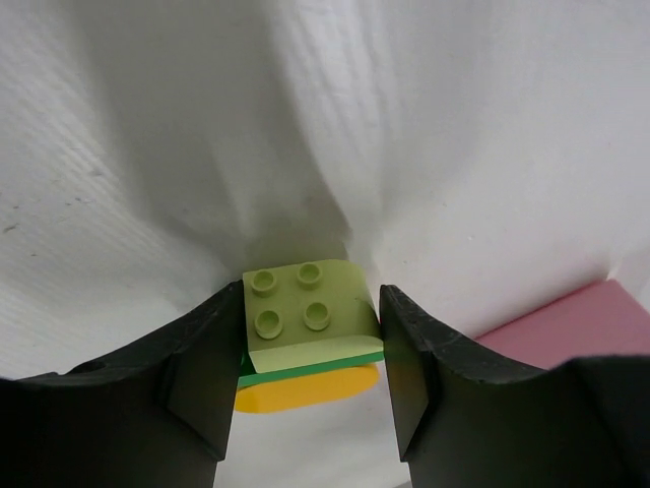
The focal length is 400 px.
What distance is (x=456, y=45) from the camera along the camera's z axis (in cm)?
11.3

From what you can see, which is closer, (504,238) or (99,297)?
(99,297)

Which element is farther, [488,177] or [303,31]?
[488,177]

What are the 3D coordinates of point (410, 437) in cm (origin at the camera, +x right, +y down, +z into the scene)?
(2.0, 4.6, 9.7)

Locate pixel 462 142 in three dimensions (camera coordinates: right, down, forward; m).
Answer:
(0.048, -0.038, 0.141)

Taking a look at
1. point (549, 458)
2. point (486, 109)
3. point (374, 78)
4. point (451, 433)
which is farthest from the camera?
point (486, 109)

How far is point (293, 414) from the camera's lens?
11.10 inches

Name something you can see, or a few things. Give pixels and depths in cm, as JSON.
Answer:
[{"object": "pale yellow-green brick", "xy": [305, 310], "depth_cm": 13.2}]

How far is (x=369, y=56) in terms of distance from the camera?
107 mm

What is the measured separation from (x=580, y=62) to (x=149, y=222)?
0.150 metres

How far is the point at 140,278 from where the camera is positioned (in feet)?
0.462

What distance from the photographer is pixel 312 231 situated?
15.1cm

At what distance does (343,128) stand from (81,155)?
73mm

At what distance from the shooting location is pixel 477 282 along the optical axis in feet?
0.729

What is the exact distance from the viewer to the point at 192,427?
90mm

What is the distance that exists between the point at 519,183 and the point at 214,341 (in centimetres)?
13.8

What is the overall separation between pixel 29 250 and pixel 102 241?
20 millimetres

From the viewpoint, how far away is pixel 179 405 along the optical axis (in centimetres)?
8.2
